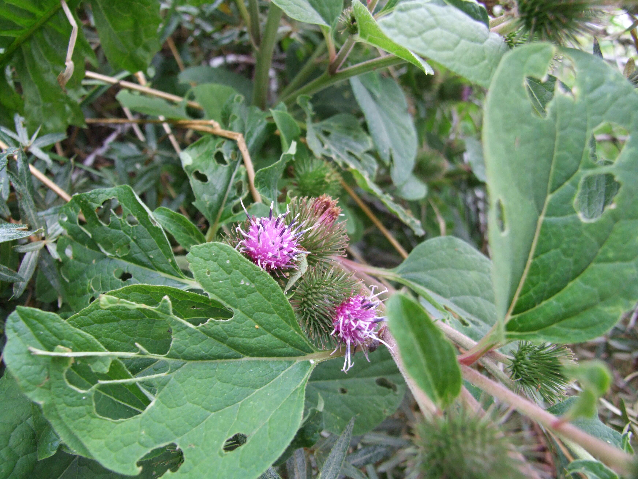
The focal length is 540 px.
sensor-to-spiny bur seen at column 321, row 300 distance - 6 in.
